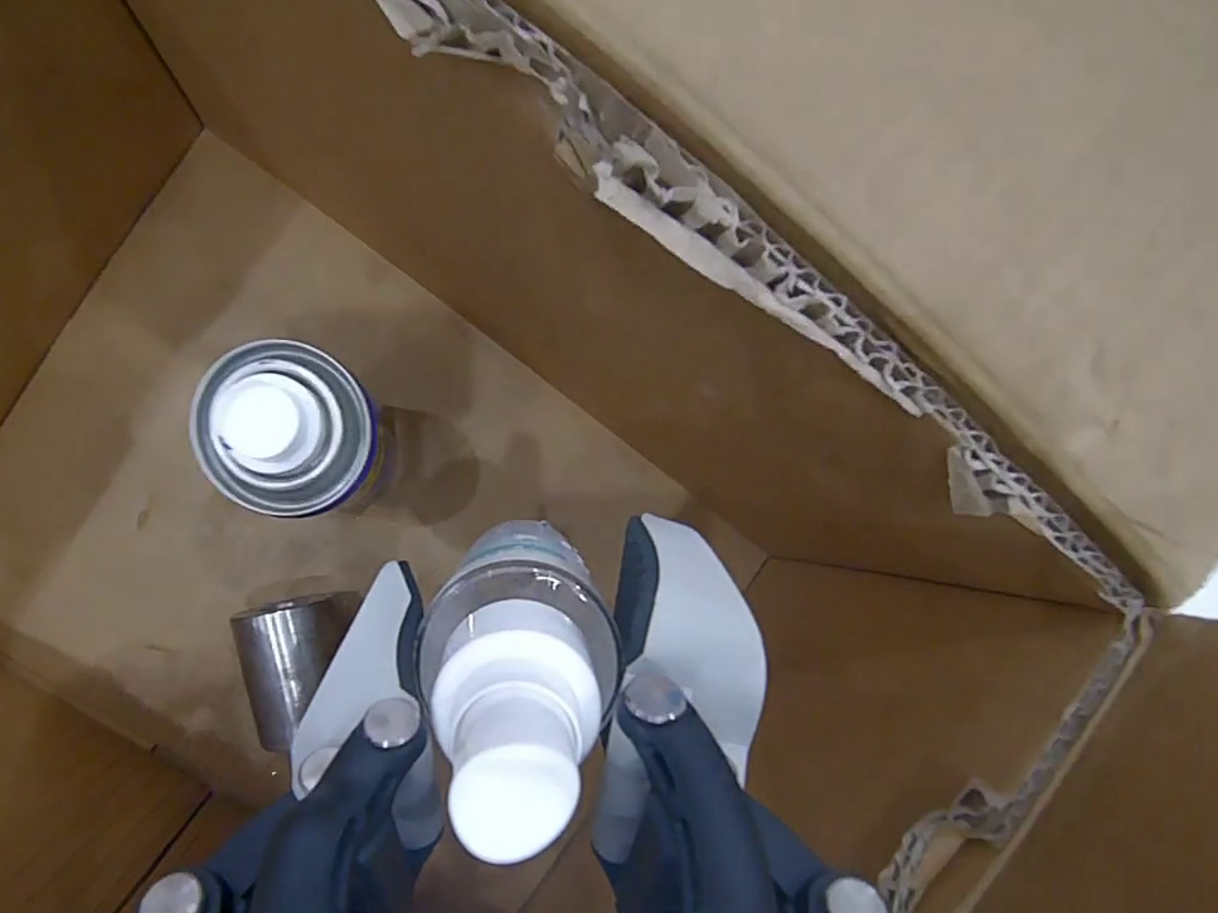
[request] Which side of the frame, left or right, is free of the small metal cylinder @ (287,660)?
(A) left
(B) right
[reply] B
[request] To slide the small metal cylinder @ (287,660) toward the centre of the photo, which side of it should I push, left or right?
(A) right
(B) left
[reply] B
